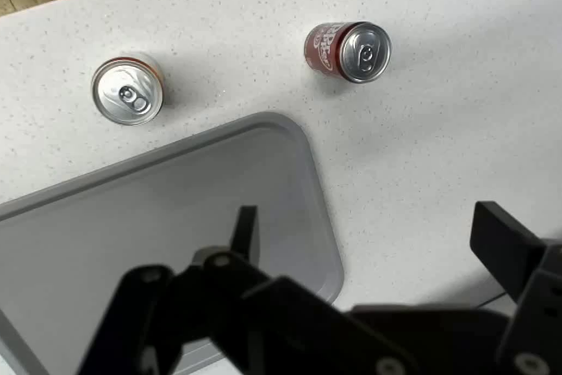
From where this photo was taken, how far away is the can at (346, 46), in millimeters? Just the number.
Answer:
367
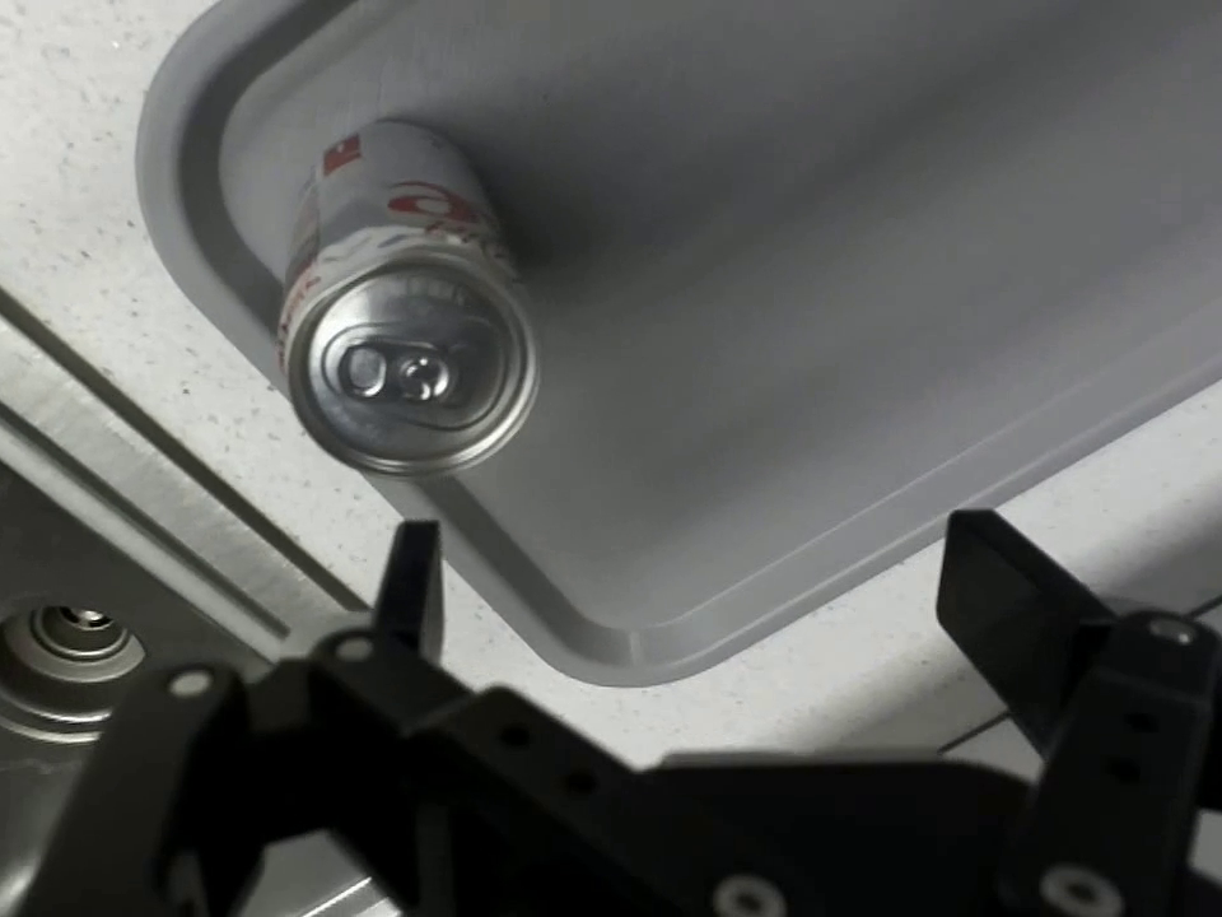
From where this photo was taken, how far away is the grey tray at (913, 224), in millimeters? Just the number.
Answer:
313
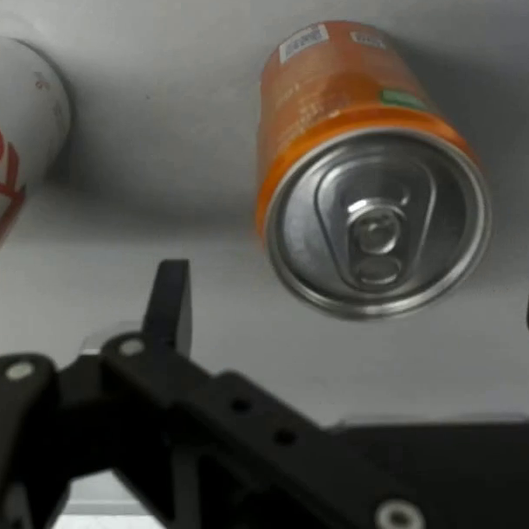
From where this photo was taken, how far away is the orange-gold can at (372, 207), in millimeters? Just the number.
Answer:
146
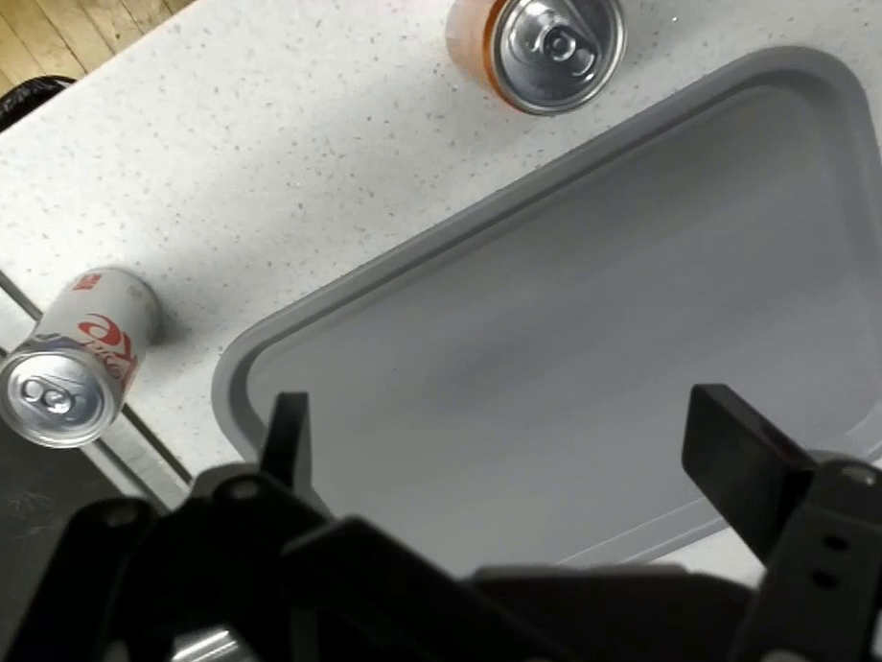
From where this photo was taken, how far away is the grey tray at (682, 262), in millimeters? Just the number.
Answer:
428
